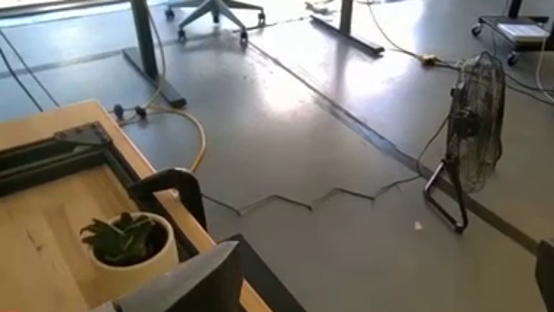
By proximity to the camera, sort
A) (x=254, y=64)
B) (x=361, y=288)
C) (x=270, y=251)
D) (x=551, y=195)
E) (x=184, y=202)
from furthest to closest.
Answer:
(x=254, y=64) → (x=551, y=195) → (x=270, y=251) → (x=361, y=288) → (x=184, y=202)

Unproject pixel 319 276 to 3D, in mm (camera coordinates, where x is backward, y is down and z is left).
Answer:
(-1606, 415, -151)

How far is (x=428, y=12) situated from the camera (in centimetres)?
382.6

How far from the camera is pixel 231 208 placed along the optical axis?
1906 millimetres

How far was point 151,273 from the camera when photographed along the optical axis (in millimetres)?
452

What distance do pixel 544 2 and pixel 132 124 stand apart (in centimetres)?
336.6

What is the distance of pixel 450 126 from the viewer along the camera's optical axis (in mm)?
1690

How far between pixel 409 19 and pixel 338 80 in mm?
1295

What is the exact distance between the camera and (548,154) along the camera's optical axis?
2.18m

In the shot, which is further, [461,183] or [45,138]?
[461,183]

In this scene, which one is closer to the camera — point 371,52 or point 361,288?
point 361,288

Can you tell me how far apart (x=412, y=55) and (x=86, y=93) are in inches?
78.47

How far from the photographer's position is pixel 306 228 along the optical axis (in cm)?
180.1

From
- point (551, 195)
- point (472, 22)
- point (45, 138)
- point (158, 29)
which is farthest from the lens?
point (472, 22)

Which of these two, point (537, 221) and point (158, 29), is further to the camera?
point (158, 29)

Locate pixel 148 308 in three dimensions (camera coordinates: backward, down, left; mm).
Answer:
(-74, 23, 19)

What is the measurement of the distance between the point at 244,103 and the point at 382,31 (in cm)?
146.9

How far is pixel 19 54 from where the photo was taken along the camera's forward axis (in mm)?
3021

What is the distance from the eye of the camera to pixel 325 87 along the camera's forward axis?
273.9 cm

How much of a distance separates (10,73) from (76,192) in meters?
2.52

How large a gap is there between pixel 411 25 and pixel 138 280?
3.53 m

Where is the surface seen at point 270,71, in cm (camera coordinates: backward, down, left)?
(-290.5, -50.7, 2.7)

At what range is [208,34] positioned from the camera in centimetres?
334.2
